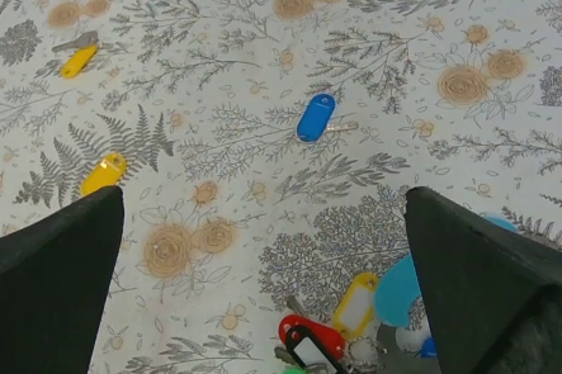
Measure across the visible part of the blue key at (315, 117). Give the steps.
Real size ≈ 4.8 cm
Edges: (304, 141), (328, 94)
Size in the image = √((328 - 304)² + (141 - 94)²) = 53 px
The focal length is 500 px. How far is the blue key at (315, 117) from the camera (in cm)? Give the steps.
Distance = focal length × real size / size in the image = 500 × 4.8 / 53 = 45.3 cm
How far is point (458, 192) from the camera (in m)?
0.375
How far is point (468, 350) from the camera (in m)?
0.103
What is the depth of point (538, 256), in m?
0.090
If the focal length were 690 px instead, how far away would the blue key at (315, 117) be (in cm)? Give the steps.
Distance = focal length × real size / size in the image = 690 × 4.8 / 53 = 62.5 cm
